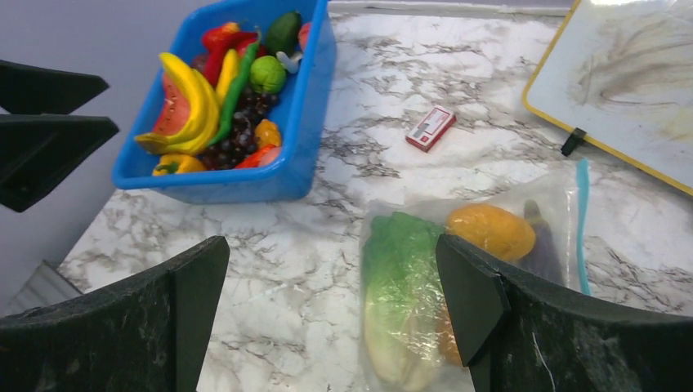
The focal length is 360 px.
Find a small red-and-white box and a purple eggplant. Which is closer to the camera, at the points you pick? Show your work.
Small red-and-white box: pixel (431, 126), depth ≈ 50.8 cm
Purple eggplant: pixel (540, 261), depth ≈ 37.8 cm
Comparison: 37.8 < 50.8
Answer: purple eggplant
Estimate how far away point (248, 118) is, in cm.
58.9
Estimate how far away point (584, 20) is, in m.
0.399
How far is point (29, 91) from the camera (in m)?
0.298
